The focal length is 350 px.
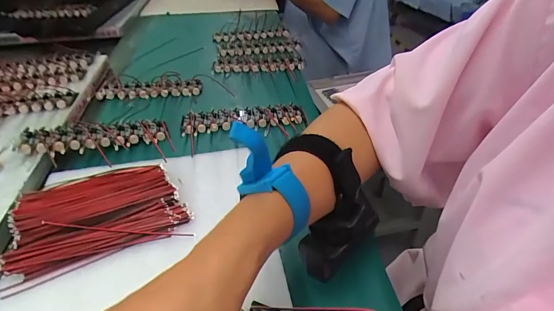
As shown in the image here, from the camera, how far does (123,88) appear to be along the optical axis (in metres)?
0.553

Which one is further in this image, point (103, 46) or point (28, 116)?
point (103, 46)

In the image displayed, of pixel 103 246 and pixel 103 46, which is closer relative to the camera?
pixel 103 246

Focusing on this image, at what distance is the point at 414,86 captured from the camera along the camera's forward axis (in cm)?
24.8

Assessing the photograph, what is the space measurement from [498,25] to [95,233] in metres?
0.335

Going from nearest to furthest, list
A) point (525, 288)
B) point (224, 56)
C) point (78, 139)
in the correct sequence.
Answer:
point (525, 288), point (78, 139), point (224, 56)

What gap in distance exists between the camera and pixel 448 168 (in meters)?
0.269

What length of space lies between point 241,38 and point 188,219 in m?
0.501

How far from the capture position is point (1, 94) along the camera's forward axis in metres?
0.502

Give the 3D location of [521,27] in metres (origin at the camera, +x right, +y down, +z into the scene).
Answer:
(0.142, -0.075, 0.202)

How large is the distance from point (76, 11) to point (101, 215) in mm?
625

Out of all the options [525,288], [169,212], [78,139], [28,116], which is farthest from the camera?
[28,116]

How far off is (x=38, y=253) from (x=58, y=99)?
0.265 meters

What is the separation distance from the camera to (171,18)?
88.3 cm

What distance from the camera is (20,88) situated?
51.3 cm

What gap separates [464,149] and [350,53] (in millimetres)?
1022

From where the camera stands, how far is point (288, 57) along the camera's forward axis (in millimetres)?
638

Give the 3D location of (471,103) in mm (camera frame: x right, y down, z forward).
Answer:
(128, -34, 230)

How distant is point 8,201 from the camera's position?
1.085ft

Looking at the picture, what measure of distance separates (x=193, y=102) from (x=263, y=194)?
349mm

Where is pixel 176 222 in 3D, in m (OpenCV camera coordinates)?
(-0.090, 0.060, 0.312)

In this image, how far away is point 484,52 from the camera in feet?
0.712

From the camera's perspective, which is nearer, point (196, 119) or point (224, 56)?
point (196, 119)
